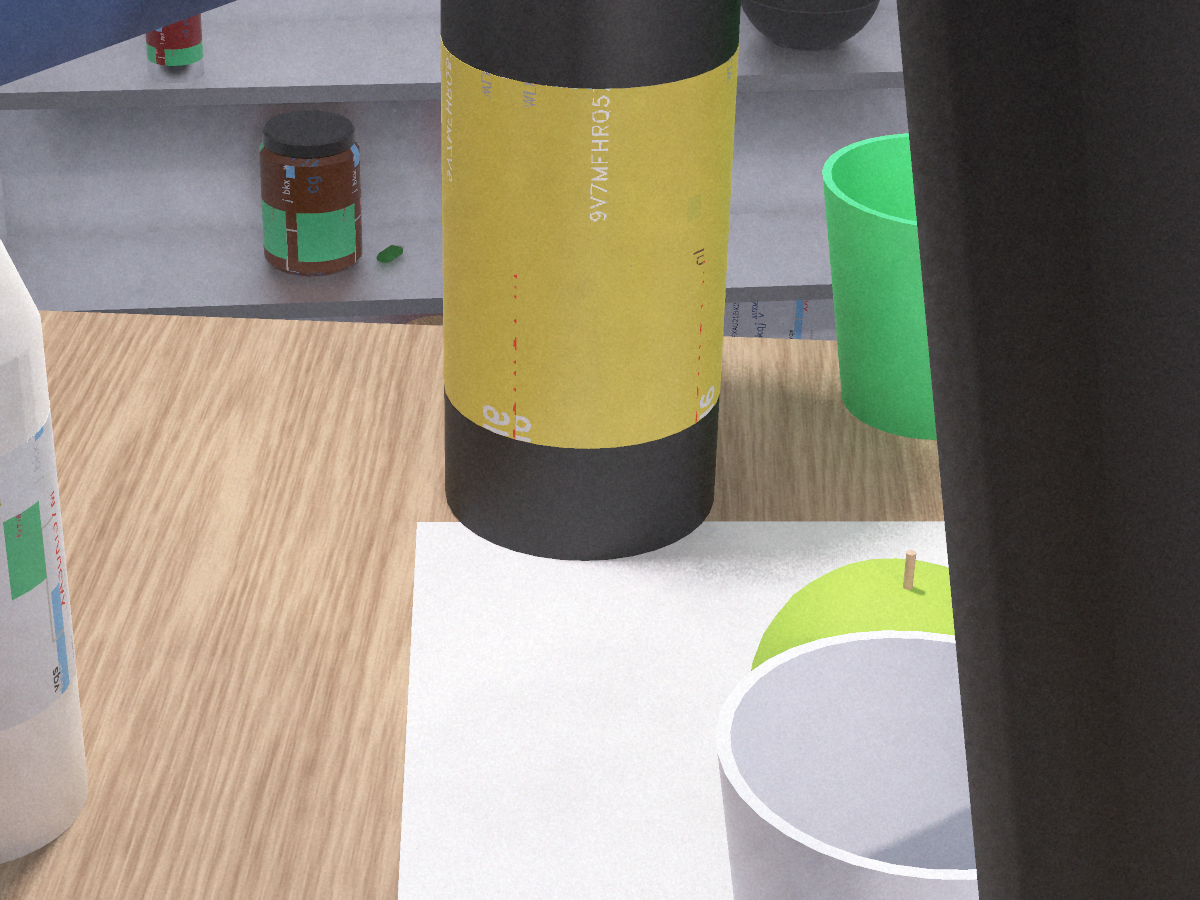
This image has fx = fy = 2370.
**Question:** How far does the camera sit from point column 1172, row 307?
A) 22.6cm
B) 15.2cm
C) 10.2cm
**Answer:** A

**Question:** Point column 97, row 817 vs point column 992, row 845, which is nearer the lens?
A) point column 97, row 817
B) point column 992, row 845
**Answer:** B

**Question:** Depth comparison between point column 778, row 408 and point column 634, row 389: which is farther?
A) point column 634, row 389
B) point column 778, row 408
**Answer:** B

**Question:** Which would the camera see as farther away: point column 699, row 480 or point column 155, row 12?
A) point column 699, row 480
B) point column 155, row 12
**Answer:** A

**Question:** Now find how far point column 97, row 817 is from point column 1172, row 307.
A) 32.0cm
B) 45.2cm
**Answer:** B

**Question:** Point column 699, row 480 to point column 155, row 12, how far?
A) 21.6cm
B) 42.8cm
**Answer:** B

